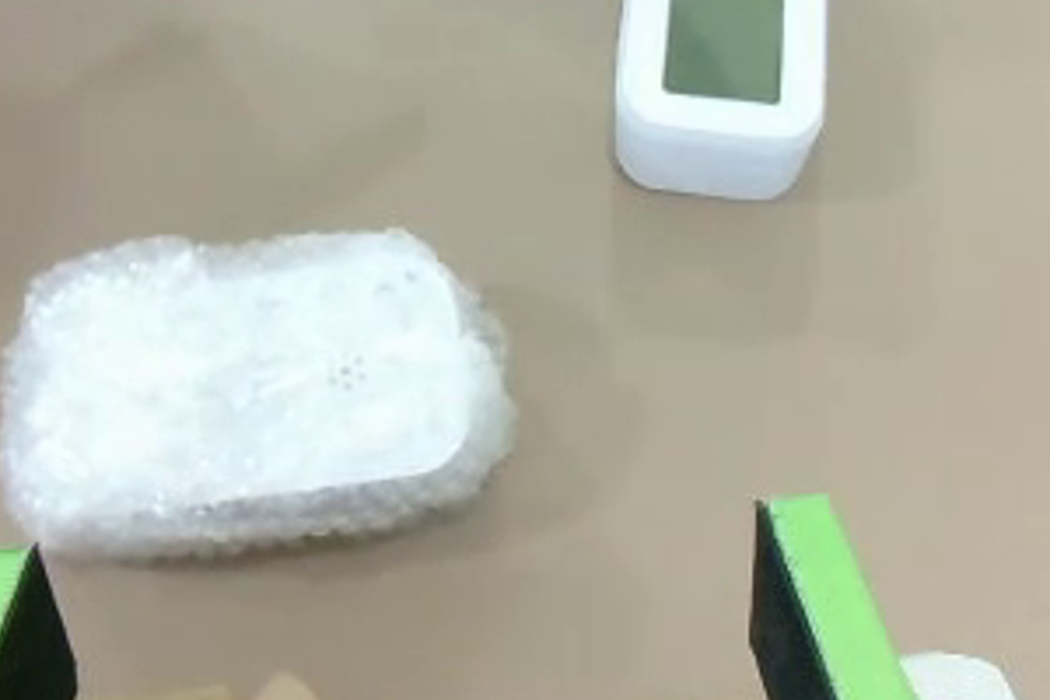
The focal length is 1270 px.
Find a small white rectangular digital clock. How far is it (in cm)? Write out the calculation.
Position in the image: (719, 57)
Edge pixels: (625, 8), (825, 13)
Size in pixels = √((825 − 625)² + (13 − 8)²) = 200 px
True size ≈ 7.0 cm
Distance from the camera = focal length × true size / size in pixels = 1270 × 7.0 / 200 = 44.5 cm
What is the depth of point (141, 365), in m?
0.37
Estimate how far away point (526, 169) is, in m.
0.46
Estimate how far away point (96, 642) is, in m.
0.40
